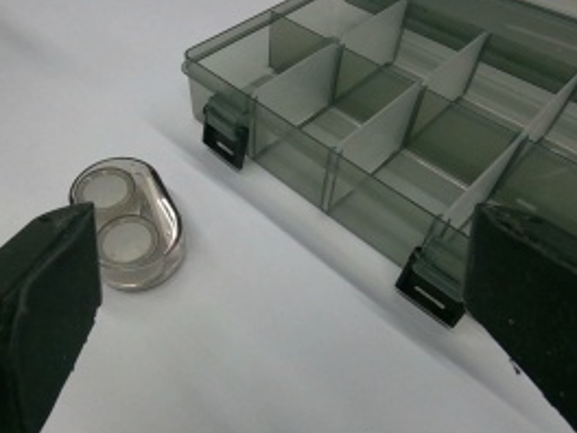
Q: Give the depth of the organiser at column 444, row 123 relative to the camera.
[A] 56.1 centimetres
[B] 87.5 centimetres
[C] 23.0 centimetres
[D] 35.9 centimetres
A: [C] 23.0 centimetres
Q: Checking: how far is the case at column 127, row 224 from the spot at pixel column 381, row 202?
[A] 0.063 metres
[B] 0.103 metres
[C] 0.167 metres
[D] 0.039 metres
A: [B] 0.103 metres
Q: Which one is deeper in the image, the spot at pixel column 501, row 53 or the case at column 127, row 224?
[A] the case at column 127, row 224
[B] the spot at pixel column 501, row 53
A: [B] the spot at pixel column 501, row 53
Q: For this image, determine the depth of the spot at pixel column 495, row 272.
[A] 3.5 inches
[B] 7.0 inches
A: [A] 3.5 inches
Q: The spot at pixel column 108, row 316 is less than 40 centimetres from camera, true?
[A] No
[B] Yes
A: [B] Yes
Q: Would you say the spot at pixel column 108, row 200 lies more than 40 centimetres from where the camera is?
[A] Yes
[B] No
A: [B] No
